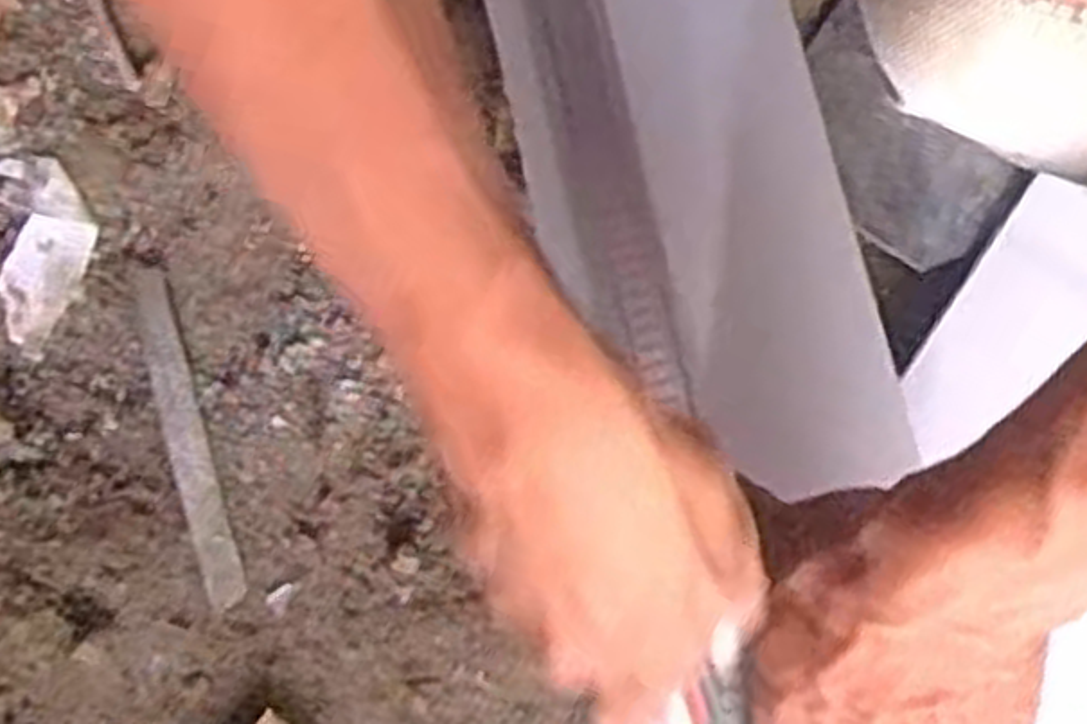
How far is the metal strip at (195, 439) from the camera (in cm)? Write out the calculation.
Opposite edges: (141, 268), (230, 607)
Physical size ≈ 13.7 cm
Size in the image = √((230 − 141)² + (607 − 268)²) = 350 px
Focal length ≈ 1360 px
Distance = focal length × physical size ÷ size in the image = 1360 × 13.7 ÷ 350 = 53.2 cm
